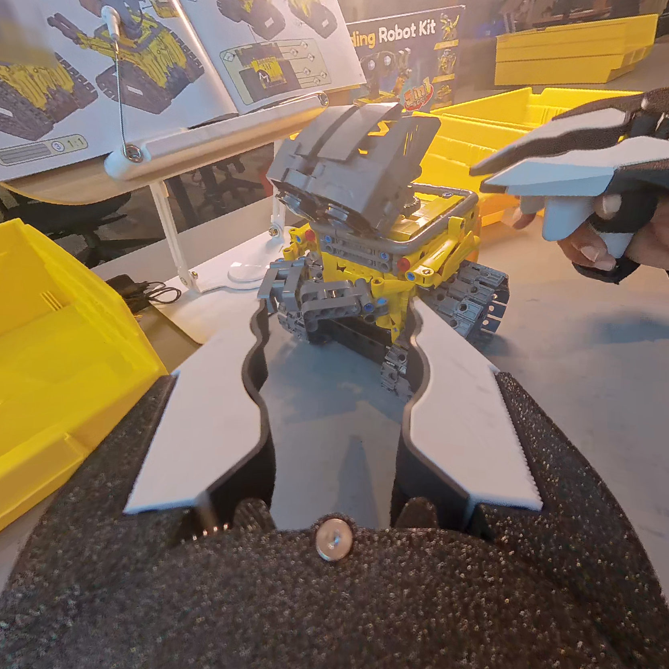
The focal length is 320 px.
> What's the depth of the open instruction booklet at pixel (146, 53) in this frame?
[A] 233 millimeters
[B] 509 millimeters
A
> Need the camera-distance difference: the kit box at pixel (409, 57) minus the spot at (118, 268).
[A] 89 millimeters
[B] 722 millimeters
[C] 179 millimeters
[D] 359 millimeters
A
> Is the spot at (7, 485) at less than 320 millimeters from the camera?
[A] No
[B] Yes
B
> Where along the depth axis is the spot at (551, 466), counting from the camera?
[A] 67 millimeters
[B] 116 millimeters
A
